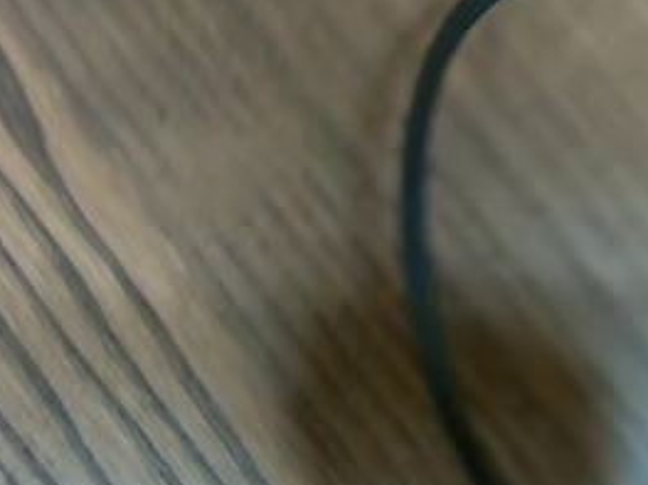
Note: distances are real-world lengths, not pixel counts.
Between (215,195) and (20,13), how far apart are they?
4.4 centimetres

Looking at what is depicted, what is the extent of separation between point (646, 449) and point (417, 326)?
4.3 cm

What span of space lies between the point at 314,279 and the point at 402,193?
0.020 meters

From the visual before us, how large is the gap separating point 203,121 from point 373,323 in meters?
0.044

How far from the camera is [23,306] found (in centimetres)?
13.9

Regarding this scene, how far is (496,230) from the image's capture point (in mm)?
130

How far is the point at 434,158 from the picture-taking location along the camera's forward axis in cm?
13.2

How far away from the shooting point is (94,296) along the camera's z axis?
0.453 ft

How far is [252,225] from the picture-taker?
0.136 meters

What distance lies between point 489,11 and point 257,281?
5.9 centimetres

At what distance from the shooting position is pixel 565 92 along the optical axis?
13.0cm

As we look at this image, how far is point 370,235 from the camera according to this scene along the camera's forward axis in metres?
0.133

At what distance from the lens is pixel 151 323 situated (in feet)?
0.448

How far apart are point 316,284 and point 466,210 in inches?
1.08

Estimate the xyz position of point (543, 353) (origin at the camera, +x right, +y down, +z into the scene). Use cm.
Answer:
(3.6, 1.8, 12.7)

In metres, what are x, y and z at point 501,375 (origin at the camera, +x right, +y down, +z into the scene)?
(0.029, 0.022, 0.128)

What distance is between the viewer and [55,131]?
5.55 inches

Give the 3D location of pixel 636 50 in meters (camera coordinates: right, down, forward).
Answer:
(0.052, -0.032, 0.129)
